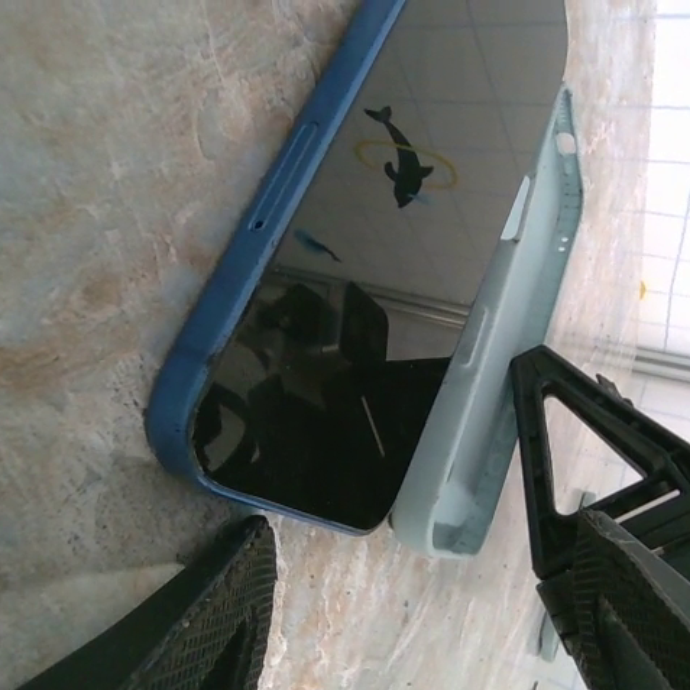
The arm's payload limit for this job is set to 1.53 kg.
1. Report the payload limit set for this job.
1.53 kg
2. Looking at this photo, what's the depth of the phone seen at (391, 291)? Round it. Say it as you would aloud.
Four inches
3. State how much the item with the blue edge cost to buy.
I can't tell its price from a photo.
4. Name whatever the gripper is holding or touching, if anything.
Nothing clearly held; its jaws look open.
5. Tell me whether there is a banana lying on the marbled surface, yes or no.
No, there isn't.
